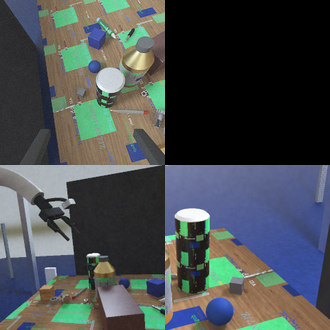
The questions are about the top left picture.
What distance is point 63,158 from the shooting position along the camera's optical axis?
27.3cm

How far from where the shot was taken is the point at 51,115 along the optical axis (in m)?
1.066

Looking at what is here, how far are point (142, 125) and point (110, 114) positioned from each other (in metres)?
0.086

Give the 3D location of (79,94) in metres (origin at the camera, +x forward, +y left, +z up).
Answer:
(0.320, 0.008, -0.036)

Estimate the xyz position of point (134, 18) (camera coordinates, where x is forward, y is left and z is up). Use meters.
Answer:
(0.448, -0.199, 0.245)

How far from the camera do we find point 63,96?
34.5cm

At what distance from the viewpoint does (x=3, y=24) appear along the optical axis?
0.890 m

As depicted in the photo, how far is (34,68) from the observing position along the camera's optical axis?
1.211 metres

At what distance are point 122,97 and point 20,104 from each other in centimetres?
72.2

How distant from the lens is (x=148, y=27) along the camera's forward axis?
41.9cm

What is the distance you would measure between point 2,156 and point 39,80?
0.821m

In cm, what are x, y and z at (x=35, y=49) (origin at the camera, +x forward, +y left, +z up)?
(142.6, 58.0, 39.5)

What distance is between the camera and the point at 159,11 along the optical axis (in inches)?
17.53

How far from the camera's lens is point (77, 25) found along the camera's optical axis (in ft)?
1.549

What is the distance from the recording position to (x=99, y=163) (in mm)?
259

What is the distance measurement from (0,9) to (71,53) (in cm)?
89.6
